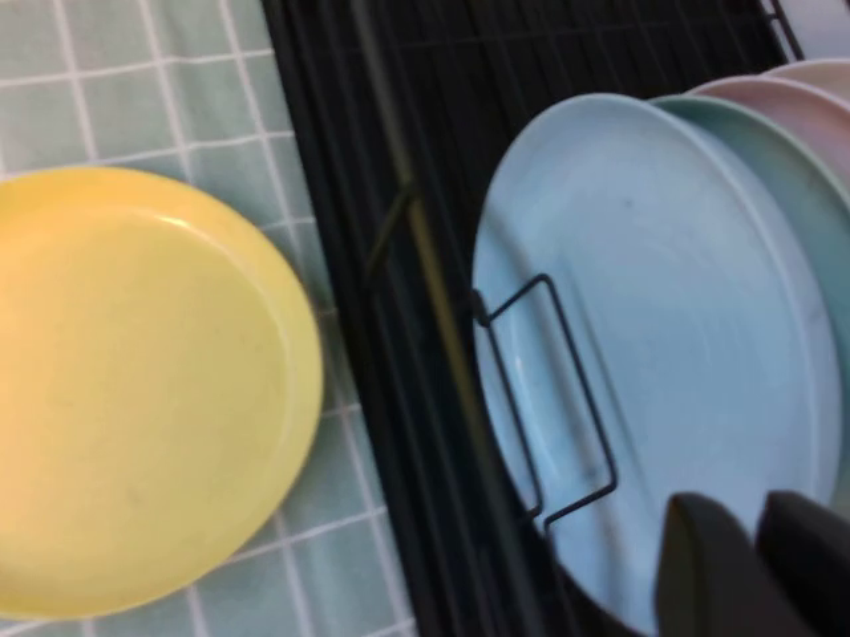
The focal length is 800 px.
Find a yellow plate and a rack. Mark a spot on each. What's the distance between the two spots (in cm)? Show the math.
Yellow plate: pixel (161, 358), depth: about 34.1 cm
Rack: pixel (412, 93), depth: about 41.0 cm
Difference across the image: about 17.0 cm
Depth difference = 41.0 - 34.1 = 6.9 cm
Distance = sqrt(difference across the image^2 + depth difference^2) = sqrt(17.0^2 + 6.9^2) = 18.3 cm
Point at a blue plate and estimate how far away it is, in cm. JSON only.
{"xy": [668, 251], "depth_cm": 26.3}
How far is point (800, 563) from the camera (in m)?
0.102
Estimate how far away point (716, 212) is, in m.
0.243
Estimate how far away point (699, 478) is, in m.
0.264
